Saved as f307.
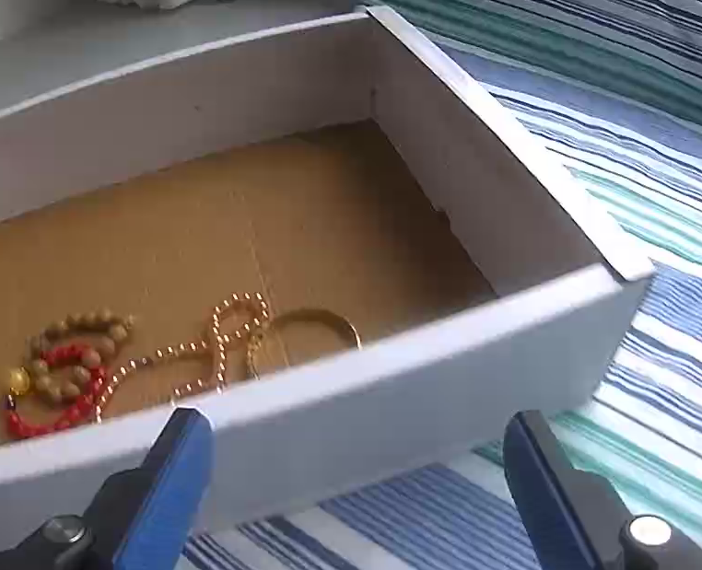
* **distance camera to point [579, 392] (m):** 0.276
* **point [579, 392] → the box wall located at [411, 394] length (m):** 0.115
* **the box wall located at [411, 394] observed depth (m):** 0.214
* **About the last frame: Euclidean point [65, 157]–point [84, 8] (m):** 0.603
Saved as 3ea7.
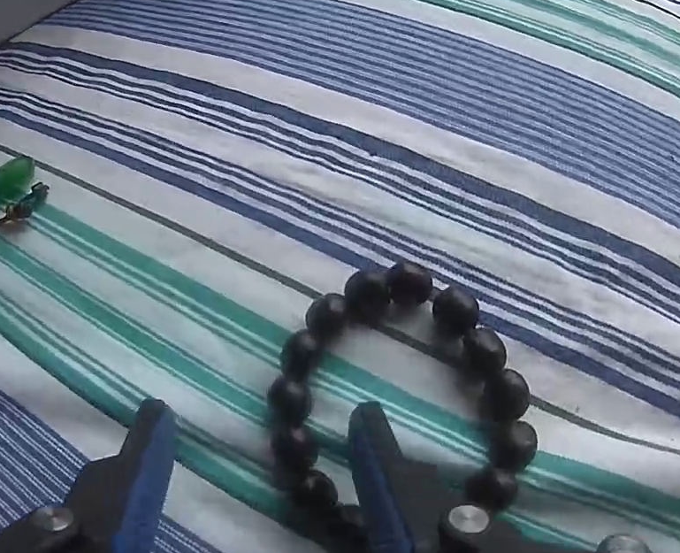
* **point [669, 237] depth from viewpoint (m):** 0.157
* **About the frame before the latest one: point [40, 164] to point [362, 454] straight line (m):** 0.349
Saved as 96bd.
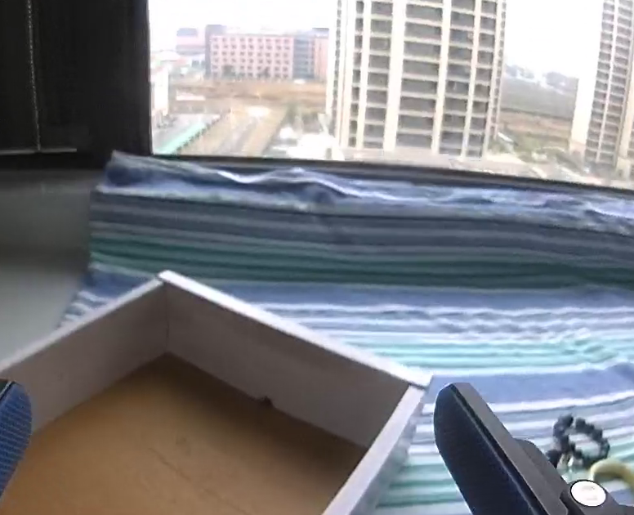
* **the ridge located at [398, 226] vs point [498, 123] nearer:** ridge located at [398, 226]
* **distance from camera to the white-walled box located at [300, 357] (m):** 0.475
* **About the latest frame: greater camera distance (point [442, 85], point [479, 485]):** point [442, 85]
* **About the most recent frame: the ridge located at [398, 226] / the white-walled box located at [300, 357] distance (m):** 0.355
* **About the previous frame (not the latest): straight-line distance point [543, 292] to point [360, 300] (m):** 0.055
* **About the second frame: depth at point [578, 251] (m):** 0.158
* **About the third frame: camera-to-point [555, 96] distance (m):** 0.890
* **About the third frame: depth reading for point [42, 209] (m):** 0.729
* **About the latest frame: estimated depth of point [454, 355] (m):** 0.632
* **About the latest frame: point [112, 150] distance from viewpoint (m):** 0.823
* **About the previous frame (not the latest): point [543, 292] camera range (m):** 0.153
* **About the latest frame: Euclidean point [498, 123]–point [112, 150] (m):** 0.719
